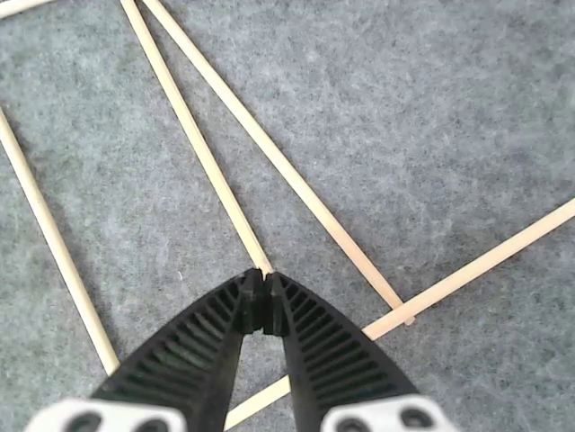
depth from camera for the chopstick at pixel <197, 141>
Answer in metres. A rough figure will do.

0.17 m.

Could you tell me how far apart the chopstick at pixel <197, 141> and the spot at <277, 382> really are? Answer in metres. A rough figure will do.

0.10 m.

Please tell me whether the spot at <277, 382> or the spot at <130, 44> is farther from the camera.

The spot at <130, 44>.

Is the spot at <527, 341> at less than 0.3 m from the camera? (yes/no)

Yes.

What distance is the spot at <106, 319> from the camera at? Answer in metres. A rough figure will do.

0.17 m.

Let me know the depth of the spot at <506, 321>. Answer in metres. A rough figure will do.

0.15 m.

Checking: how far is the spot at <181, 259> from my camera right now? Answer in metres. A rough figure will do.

0.17 m.

